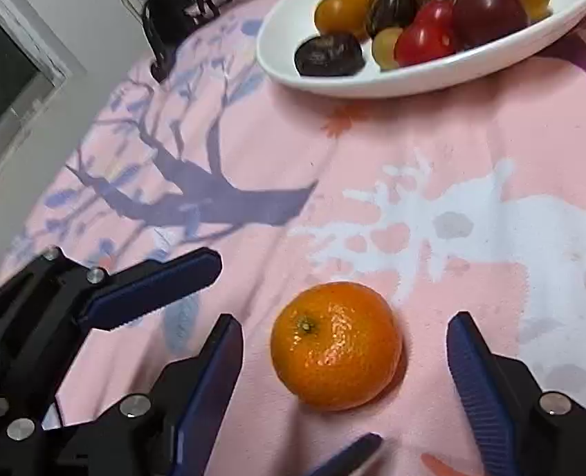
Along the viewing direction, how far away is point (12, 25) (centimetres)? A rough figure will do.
Approximately 105cm.
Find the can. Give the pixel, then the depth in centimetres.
I can't see the can here.
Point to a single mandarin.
(337, 347)
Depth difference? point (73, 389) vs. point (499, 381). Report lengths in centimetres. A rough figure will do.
About 16cm.
